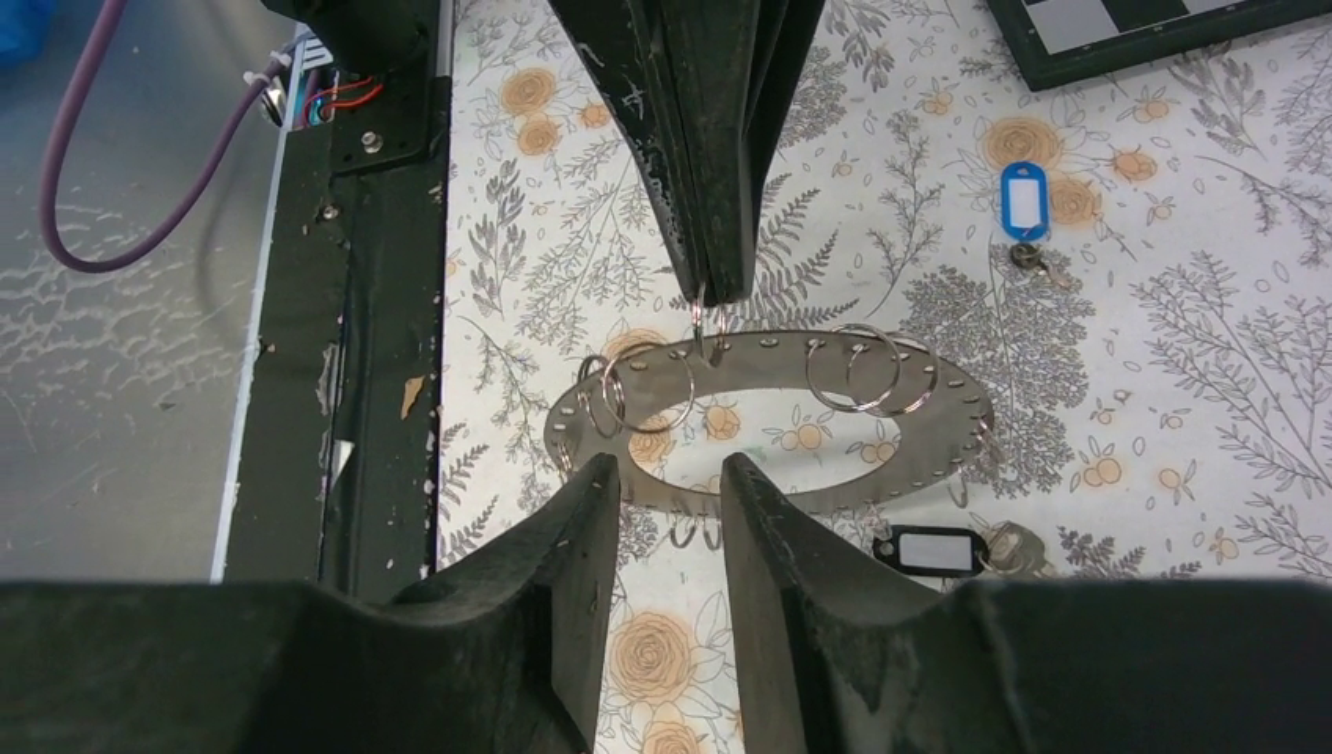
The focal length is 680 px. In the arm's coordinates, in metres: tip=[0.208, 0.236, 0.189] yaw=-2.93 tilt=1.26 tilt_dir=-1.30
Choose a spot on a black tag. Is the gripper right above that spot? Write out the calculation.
Black tag: at (922, 550)
Where the gripper would land: (747, 568)
Error right in the picture ~ 0.079 m
Error up in the picture ~ 0.006 m
Picture right, in the arm's axes = (cos(yaw), sin(yaw)) = (cos(-2.93), sin(-2.93)) = (-0.978, -0.210)
Picture up, in the arm's axes = (-sin(yaw), cos(yaw)) = (0.210, -0.978)
Move = error right * picture right + error up * picture up = 0.079 * (-0.978, -0.210) + 0.006 * (0.210, -0.978) = (-0.076, -0.022) m
Target = tip + move = (0.208, 0.236) + (-0.076, -0.022) = (0.132, 0.214) m
Length of the move = sqrt((-0.076)**2 + (-0.022)**2) = 0.079 m
Lined up (within 0.02 m)? 0.079 >= 0.02, so no
